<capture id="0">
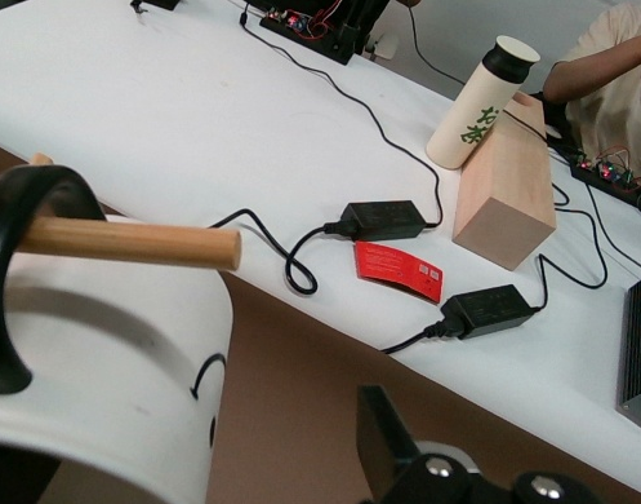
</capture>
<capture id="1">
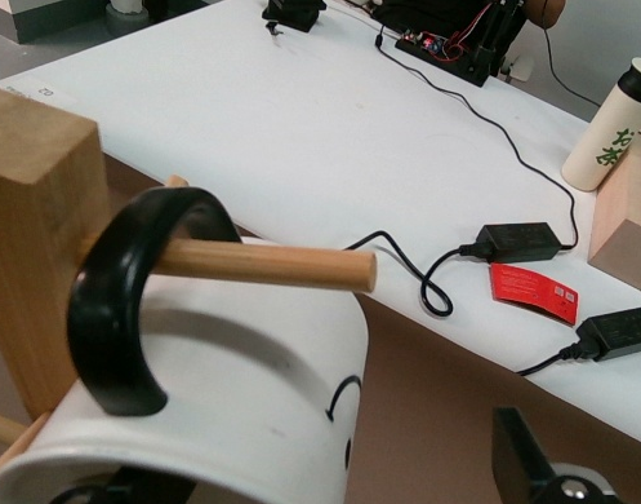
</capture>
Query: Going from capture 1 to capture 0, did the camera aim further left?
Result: no
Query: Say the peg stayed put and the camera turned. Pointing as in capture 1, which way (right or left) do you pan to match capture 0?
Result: right
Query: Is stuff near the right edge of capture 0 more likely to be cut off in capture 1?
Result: yes
